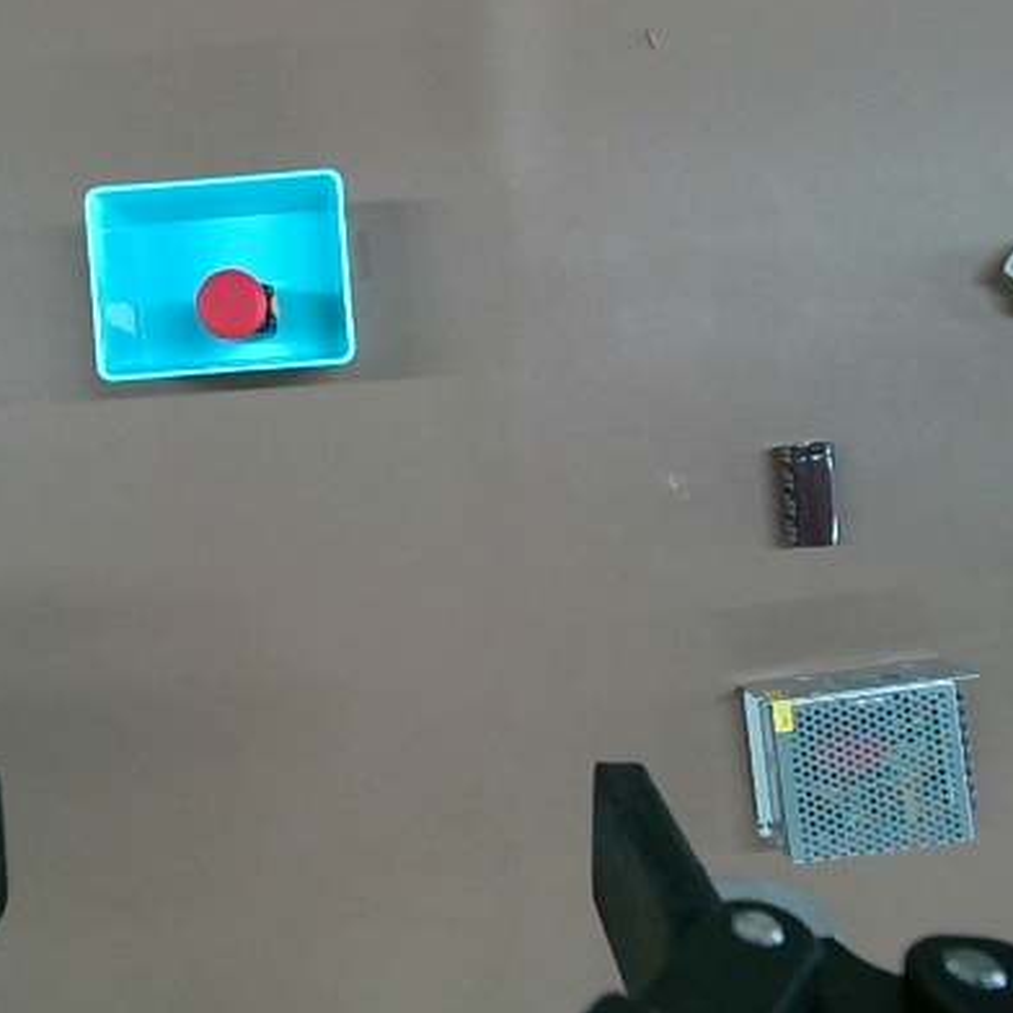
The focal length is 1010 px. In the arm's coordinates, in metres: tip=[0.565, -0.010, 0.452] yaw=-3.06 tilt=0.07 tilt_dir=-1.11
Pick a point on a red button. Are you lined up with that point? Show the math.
Red button: at (231, 298)
Going straight down, the gripper lands at: (372, 496)
Gap right in the picture ≈ -0.073 m
Gap up in the picture ≈ 0.117 m
Picture right, in the arm's axes = (cos(yaw), sin(yaw)) = (cos(-3.06), sin(-3.06)) = (-0.997, -0.082)
Picture up, in the arm's axes = (-sin(yaw), cos(yaw)) = (0.082, -0.997)
Move = gap right * picture right + gap up * picture up = -0.073 * (-0.997, -0.082) + 0.117 * (0.082, -0.997) = (0.082, -0.111) m
Goal = tip + move = (0.565, -0.010) + (0.082, -0.111) = (0.647, -0.121) m
Length of the move = sqrt(0.082^2 + (-0.111)^2) = 0.138 m
Lined up (within 0.02 m)? 0.138 >= 0.02, so no
